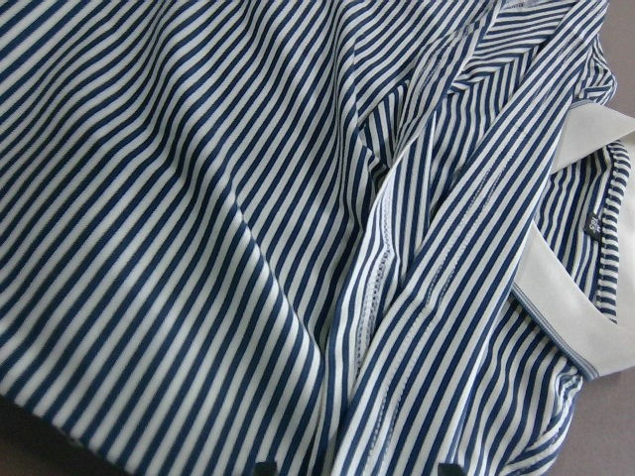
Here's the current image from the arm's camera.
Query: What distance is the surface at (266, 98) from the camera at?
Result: 23 cm
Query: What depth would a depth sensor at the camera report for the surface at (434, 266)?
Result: 22 cm
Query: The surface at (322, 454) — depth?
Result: 17 cm
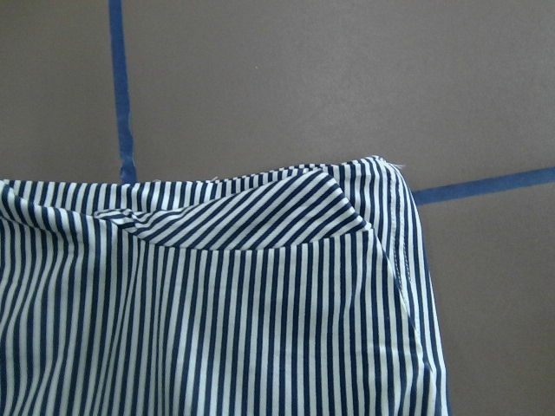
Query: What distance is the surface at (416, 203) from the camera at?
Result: 26 cm
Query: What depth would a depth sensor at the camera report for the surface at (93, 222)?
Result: 24 cm
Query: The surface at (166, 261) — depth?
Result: 23 cm
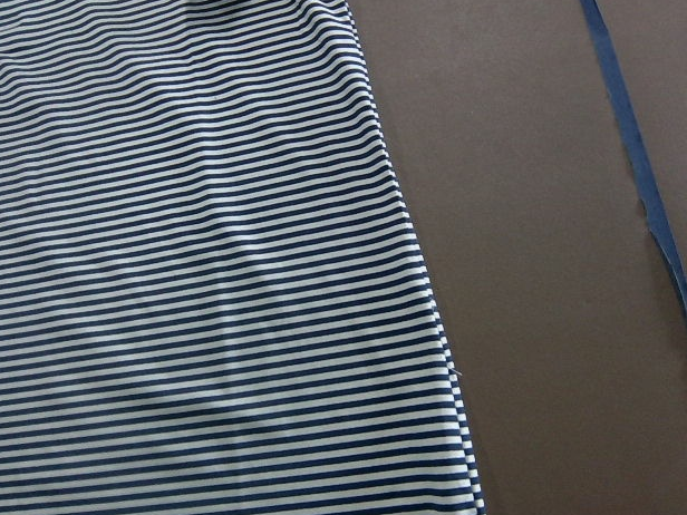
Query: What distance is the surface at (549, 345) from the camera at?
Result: 26 cm
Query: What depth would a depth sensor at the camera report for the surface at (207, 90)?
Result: 32 cm
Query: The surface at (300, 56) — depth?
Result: 32 cm
